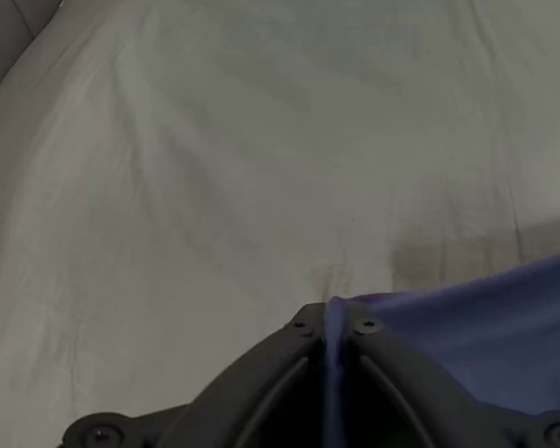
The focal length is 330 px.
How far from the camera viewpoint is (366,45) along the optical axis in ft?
0.78

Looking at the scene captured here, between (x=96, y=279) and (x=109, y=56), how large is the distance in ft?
0.80

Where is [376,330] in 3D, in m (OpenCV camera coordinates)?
(0.027, 0.032, 0.091)

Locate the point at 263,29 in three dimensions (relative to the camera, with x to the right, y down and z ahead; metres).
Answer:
(-0.020, -0.177, 0.265)

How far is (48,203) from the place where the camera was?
0.23m

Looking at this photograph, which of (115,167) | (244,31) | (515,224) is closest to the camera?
(515,224)

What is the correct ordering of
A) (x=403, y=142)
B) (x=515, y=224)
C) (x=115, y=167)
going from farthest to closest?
(x=115, y=167), (x=403, y=142), (x=515, y=224)

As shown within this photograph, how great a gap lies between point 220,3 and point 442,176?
29.3cm

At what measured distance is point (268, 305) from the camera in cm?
17.5

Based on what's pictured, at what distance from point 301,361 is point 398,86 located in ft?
0.68

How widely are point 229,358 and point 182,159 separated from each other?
0.13 metres

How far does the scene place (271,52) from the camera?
0.25 m

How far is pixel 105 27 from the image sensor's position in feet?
1.08

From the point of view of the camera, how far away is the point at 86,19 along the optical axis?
360 millimetres

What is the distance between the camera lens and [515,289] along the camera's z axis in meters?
0.14

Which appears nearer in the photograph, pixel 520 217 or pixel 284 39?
pixel 520 217

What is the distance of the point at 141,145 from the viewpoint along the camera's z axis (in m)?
0.23

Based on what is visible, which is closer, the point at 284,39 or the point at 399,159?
the point at 399,159

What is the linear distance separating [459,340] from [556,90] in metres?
0.22

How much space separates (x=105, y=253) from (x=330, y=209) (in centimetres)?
15.3

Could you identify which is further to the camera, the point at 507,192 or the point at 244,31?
the point at 244,31

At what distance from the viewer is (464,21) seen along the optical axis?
0.766ft

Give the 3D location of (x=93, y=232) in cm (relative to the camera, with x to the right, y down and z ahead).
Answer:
(-13.3, 1.0, 21.4)
